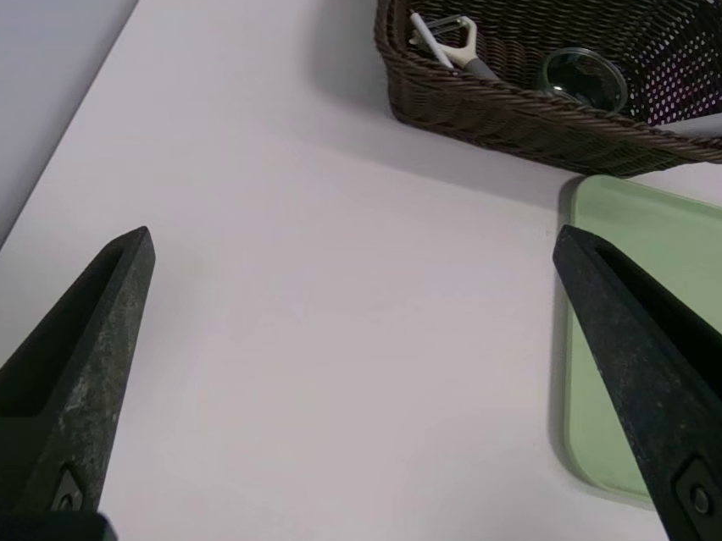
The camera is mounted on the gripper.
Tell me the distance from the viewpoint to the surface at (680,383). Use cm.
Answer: I'd say 8.4 cm.
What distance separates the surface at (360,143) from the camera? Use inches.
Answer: 18.9 in or so.
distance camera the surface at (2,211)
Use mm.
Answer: The camera is 387 mm from the surface at (2,211).
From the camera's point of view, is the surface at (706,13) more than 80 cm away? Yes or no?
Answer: No.
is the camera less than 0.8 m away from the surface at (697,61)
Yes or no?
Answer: Yes.
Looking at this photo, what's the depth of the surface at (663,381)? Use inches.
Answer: The depth is 3.5 in.
